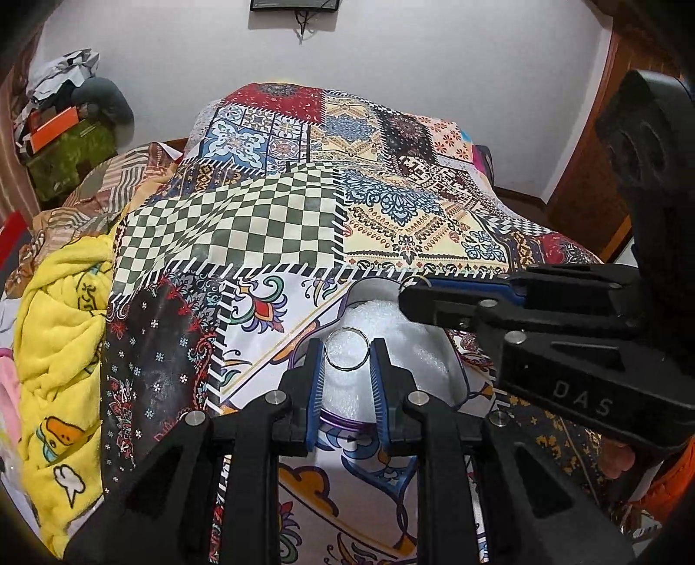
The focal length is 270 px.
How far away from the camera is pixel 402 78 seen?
1.085 meters

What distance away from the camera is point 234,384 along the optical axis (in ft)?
0.469

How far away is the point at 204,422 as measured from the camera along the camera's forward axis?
2.48 inches

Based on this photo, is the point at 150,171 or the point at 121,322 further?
the point at 150,171

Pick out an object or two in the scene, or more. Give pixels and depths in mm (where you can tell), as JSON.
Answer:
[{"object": "heart box", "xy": [434, 352], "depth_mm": 159}, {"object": "silver ring", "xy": [347, 356]}]

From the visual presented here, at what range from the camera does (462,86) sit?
1.117m

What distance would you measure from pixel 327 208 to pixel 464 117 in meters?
1.551

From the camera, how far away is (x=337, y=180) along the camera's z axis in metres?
0.280

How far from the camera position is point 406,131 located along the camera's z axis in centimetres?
59.7

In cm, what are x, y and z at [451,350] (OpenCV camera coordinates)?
(6.7, 4.6, 16.2)

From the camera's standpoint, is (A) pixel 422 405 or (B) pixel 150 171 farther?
(B) pixel 150 171

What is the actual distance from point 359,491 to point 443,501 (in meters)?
0.091

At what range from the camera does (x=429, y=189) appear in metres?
0.505

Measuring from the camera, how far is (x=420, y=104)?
3.985 feet

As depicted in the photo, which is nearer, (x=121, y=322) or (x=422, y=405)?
(x=422, y=405)

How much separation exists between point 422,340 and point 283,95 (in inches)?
25.19

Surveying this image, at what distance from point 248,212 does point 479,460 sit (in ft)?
0.734

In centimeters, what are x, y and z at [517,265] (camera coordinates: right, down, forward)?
(18.7, -1.6, 25.3)
